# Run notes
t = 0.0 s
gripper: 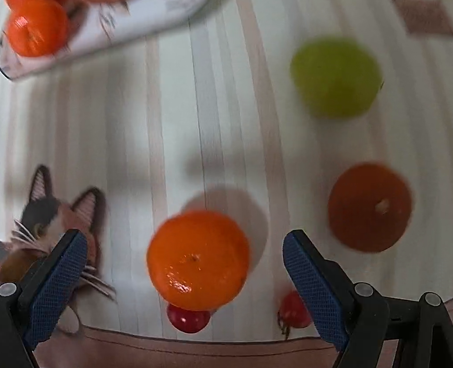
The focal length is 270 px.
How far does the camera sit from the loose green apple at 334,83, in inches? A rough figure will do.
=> About 6 inches from the camera.
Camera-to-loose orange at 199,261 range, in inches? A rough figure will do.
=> Close to 6 inches.
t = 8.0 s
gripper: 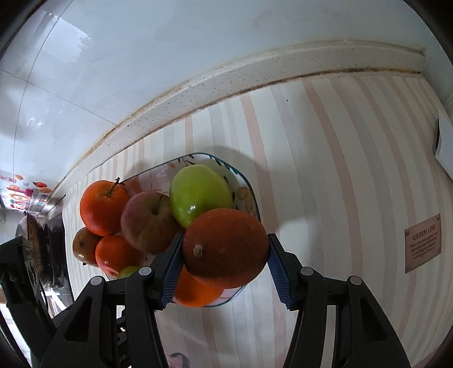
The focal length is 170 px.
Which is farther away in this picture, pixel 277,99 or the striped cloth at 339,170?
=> It would be pixel 277,99.
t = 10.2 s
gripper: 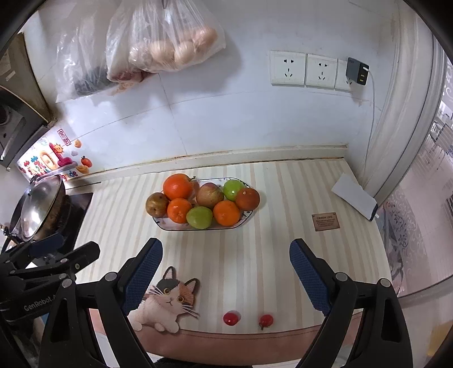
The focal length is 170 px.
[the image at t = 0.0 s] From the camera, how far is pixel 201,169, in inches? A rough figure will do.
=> Somewhere near 8 inches.
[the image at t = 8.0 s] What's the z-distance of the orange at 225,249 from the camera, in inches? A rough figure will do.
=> Its depth is about 4 inches.
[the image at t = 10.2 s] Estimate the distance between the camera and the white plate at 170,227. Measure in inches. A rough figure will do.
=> It's about 17 inches away.
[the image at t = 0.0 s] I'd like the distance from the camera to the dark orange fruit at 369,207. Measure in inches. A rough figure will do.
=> The camera is 5 inches from the dark orange fruit at 369,207.
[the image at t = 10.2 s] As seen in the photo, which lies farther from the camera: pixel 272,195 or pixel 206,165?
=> It would be pixel 206,165.
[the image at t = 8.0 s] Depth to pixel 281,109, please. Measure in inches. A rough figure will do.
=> Roughly 7 inches from the viewpoint.
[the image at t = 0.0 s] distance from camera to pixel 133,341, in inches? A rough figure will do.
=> 8 inches.
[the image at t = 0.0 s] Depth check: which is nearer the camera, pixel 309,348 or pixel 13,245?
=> That would be pixel 309,348.
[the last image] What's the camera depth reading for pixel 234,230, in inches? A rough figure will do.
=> Approximately 16 inches.
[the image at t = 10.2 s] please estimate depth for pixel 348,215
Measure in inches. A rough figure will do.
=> About 15 inches from the camera.
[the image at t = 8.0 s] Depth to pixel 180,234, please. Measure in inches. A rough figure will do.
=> Close to 4 inches.
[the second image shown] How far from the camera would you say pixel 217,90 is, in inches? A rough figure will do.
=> Depth: 8 inches.
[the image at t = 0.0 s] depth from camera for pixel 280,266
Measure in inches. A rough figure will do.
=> It's 7 inches away.
